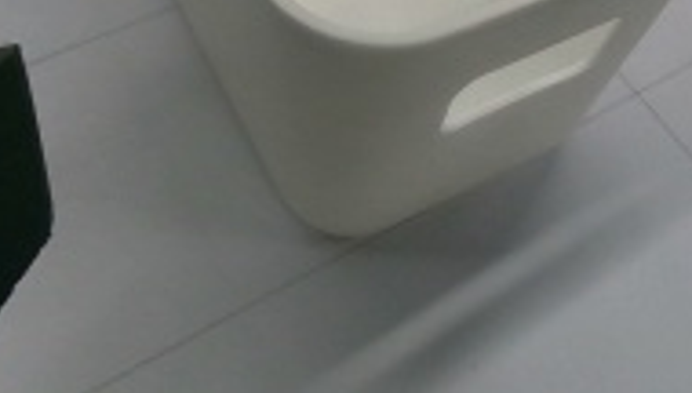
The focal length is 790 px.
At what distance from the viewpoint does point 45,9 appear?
0.233m

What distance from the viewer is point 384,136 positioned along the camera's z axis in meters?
0.147

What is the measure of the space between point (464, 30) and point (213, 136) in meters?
0.112

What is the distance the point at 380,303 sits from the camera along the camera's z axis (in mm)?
199

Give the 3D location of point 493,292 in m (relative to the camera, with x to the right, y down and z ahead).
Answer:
(0.038, 0.024, 0.201)

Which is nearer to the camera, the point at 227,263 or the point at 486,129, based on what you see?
the point at 486,129

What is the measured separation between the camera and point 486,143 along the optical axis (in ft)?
0.593

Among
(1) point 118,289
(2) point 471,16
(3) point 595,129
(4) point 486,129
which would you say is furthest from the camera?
(3) point 595,129

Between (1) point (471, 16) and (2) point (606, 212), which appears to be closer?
(1) point (471, 16)

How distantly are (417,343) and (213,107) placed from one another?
8.6 centimetres

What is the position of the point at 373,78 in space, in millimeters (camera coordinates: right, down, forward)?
(4, -19, 125)

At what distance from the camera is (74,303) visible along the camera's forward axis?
0.643 feet

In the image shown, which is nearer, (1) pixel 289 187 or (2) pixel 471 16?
(2) pixel 471 16

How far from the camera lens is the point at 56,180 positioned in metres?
0.210

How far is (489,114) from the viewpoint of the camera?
16.4cm

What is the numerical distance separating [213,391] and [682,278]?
122 mm

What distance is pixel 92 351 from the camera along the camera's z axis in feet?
0.628

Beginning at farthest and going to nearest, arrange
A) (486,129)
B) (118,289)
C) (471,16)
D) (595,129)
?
(595,129)
(118,289)
(486,129)
(471,16)

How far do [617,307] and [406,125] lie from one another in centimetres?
9.0

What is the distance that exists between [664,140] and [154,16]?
6.03 inches

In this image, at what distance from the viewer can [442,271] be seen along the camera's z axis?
0.666 feet

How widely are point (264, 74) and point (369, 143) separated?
0.025 m

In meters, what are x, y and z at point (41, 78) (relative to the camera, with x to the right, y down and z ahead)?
(-0.085, -0.033, 0.223)
